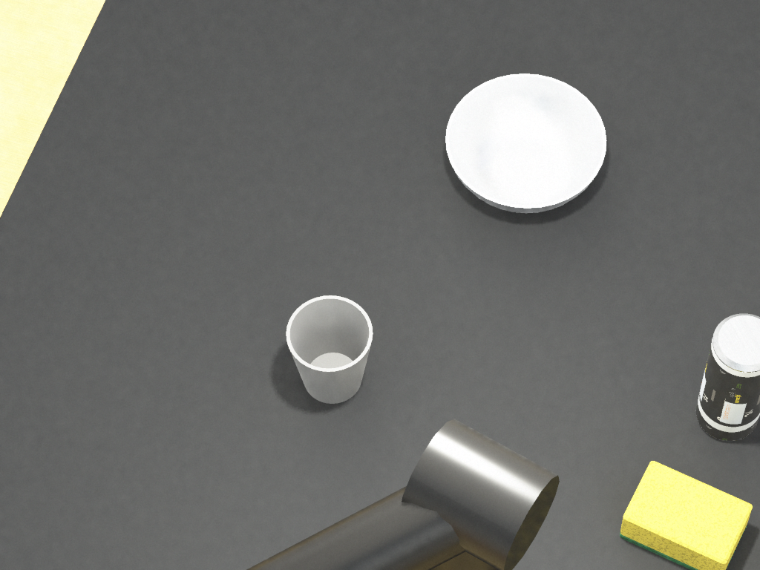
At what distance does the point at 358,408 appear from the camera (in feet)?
6.316

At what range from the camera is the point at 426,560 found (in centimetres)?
134.7

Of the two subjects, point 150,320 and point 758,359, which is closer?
point 758,359

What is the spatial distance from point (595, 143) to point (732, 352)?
29.9cm

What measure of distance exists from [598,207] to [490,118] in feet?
0.422

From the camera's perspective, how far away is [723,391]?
1830 millimetres

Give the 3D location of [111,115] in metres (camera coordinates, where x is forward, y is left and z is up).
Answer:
(2.078, 0.247, 0.156)

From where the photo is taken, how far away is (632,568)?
72.79 inches

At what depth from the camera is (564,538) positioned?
186.3 cm

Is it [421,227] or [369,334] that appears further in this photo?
[421,227]

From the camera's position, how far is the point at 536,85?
6.700ft

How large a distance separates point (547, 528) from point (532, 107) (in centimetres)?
40.8

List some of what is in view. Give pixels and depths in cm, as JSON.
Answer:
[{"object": "cup", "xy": [330, 346], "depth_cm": 194.1}, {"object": "sponge", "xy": [684, 519], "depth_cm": 182.5}]

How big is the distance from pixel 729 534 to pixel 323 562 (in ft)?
1.864

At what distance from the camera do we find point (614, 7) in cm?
213.1

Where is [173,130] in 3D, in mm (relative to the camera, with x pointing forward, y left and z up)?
(2069, 189, 142)

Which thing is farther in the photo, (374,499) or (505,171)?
(505,171)

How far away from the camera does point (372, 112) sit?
207.5cm
